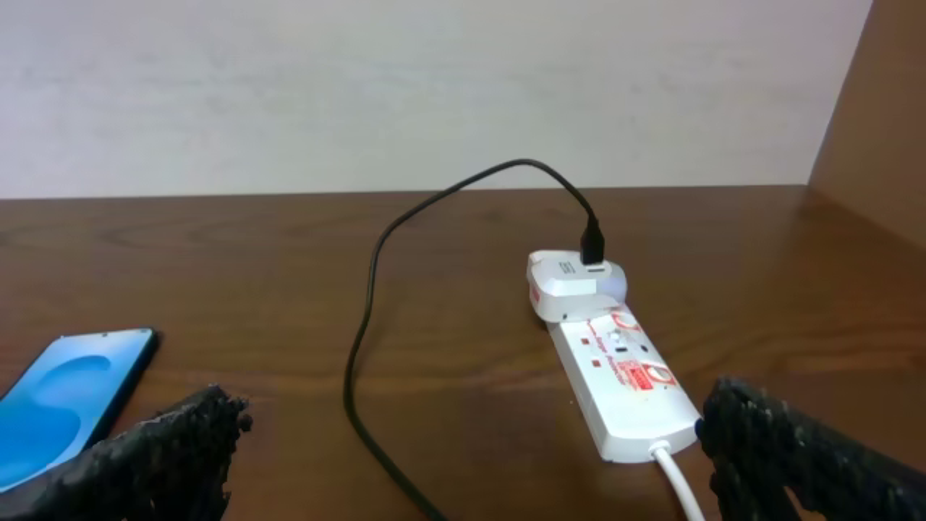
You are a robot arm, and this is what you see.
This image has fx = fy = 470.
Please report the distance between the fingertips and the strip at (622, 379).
237mm.
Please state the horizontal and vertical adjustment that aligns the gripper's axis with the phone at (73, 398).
248mm left / 134mm down.
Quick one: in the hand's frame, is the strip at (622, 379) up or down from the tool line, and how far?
125mm down.
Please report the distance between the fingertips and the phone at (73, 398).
325mm.
